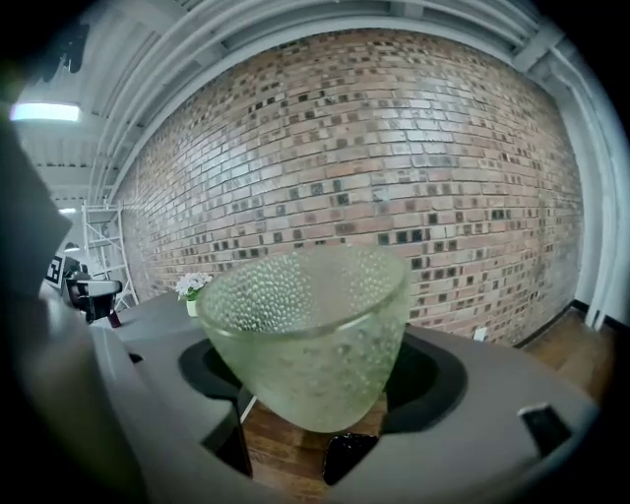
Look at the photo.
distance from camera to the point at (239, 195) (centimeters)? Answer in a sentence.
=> From where the picture was taken, the point at (239, 195) is about 68.7 cm away.
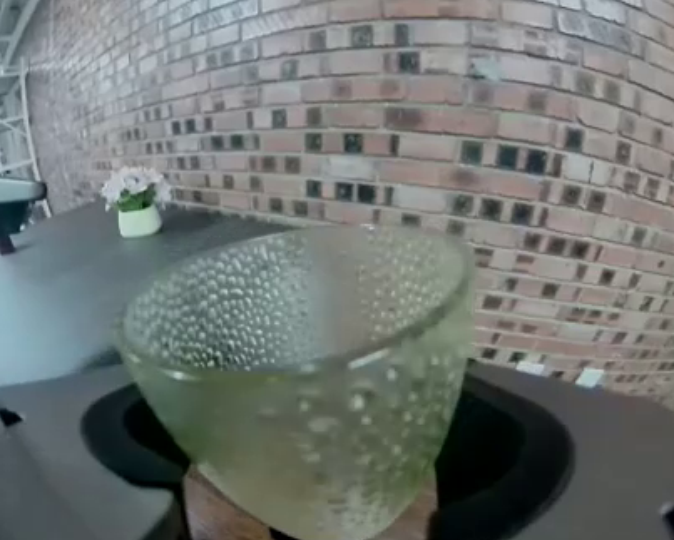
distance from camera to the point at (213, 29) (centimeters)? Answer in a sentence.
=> From where the picture was taken, the point at (213, 29) is about 45.7 cm away.
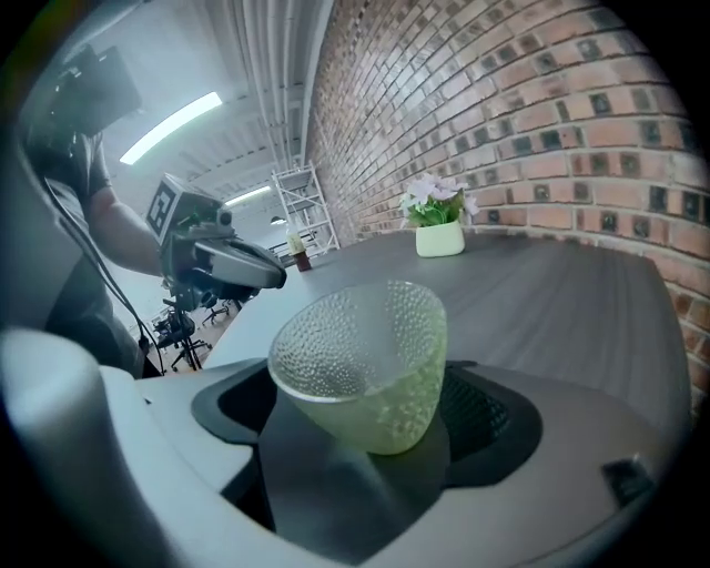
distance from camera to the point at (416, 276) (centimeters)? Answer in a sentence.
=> From where the picture was taken, the point at (416, 276) is about 33.1 cm away.
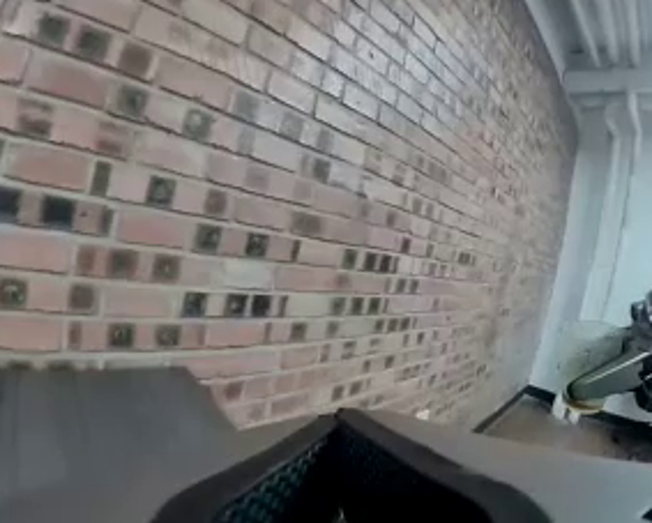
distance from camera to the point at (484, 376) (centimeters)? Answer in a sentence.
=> From where the picture was taken, the point at (484, 376) is about 180.2 cm away.
